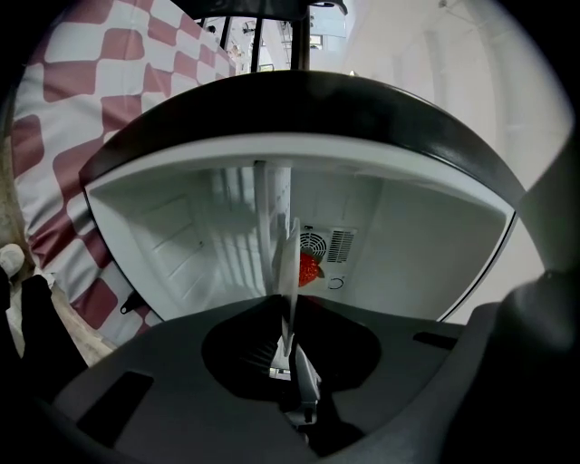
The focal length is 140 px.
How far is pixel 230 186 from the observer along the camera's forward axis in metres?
0.248

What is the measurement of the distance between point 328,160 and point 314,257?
0.899 ft

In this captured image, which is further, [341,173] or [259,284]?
[259,284]

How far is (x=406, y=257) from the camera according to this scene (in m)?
0.157

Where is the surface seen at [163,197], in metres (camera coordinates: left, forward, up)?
(0.207, 0.175, 0.055)

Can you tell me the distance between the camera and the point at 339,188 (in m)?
0.233

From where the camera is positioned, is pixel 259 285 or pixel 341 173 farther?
pixel 259 285

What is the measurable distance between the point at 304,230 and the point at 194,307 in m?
0.307

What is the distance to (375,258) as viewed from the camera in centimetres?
23.7

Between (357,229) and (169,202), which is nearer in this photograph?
(169,202)

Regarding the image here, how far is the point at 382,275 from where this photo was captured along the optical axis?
0.684ft

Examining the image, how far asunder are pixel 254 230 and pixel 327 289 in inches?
10.04

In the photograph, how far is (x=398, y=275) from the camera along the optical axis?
0.554 ft

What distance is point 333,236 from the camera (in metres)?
0.279

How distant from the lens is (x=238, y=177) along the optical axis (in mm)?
238

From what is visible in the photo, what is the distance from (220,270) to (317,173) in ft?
1.166

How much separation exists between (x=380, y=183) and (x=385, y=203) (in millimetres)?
39

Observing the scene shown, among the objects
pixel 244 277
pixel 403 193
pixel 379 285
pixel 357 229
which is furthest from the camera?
pixel 244 277

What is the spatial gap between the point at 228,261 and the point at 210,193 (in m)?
0.185

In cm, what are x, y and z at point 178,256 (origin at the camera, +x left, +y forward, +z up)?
(21.4, 21.7, -5.1)

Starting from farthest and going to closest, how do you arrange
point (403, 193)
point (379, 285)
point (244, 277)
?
1. point (244, 277)
2. point (379, 285)
3. point (403, 193)

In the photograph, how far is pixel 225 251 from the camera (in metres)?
0.331

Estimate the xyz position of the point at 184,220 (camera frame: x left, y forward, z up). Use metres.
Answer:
(0.207, 0.230, 0.019)
